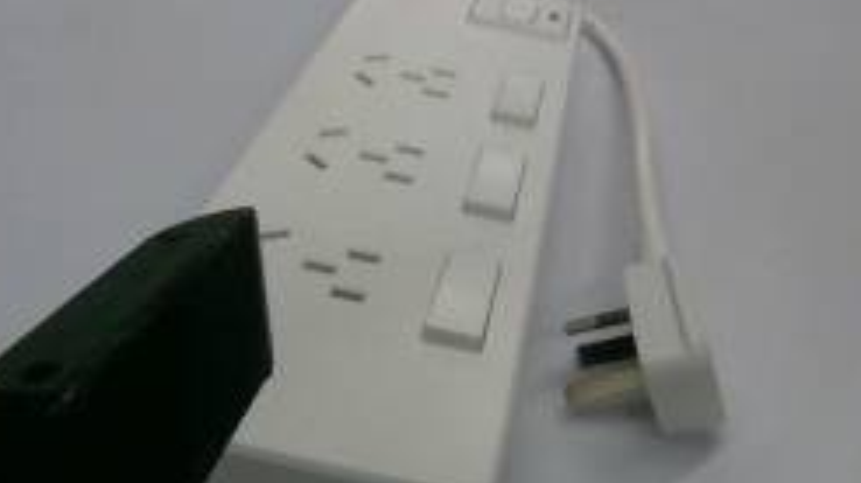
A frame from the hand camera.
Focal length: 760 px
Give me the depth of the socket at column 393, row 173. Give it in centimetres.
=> 21.2 centimetres
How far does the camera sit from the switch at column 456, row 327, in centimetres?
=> 17.3 centimetres
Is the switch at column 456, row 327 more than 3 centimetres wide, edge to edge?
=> No
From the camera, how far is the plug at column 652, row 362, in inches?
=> 6.8 inches
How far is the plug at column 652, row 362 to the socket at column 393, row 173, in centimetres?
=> 8.8 centimetres
